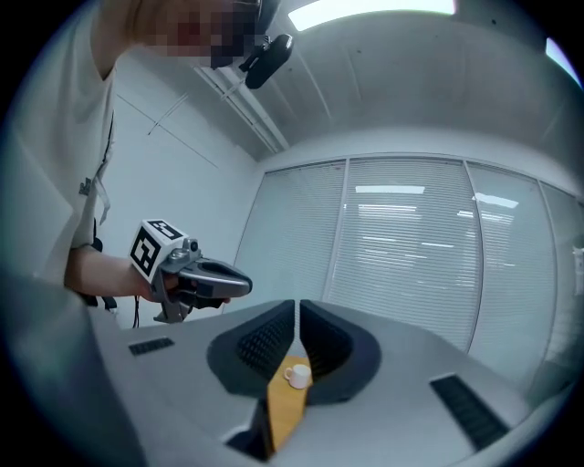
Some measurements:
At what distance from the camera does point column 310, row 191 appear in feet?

4

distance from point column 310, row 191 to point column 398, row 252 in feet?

3

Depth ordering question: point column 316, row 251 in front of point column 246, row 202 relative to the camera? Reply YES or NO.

YES

